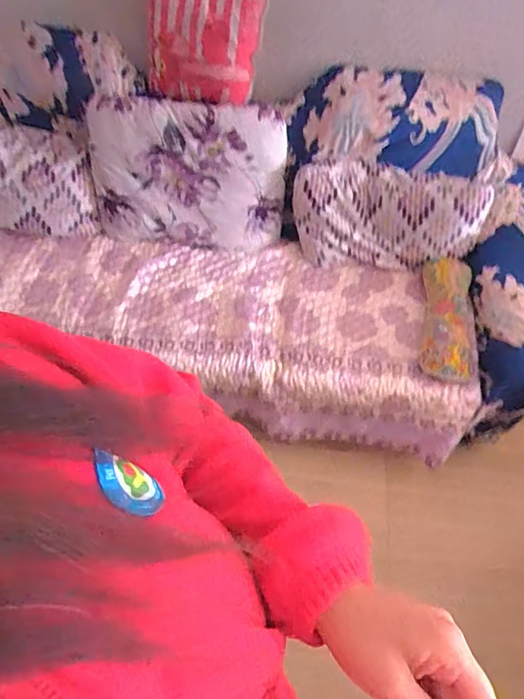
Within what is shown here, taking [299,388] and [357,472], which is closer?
[299,388]

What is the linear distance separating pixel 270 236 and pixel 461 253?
0.63 metres

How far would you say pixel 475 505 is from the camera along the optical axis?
1585mm

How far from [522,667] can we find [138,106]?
1817mm

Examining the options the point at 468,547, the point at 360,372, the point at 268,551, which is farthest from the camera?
the point at 468,547

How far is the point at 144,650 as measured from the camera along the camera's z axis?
21.1 cm

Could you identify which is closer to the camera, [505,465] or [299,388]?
[299,388]

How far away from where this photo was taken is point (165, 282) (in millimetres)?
1527

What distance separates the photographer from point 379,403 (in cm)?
136.4

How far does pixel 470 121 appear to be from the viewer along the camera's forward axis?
149.2 centimetres

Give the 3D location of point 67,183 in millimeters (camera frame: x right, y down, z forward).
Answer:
(-597, -511, 1472)

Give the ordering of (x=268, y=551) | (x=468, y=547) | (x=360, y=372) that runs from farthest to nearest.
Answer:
1. (x=468, y=547)
2. (x=360, y=372)
3. (x=268, y=551)

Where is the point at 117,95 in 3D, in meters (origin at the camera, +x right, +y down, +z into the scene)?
(-0.401, -0.709, 1.334)

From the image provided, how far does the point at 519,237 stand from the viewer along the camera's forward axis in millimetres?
1486

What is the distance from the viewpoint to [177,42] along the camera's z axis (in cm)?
140.8

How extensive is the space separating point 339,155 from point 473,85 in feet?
1.43

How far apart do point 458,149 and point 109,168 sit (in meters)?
1.08

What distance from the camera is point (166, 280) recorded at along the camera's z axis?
152.7 centimetres

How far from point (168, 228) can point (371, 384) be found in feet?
2.63

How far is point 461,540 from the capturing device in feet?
5.04

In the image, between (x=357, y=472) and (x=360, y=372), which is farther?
(x=357, y=472)

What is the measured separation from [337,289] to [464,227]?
16.97 inches

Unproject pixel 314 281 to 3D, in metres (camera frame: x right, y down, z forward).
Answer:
(0.173, -0.225, 1.586)
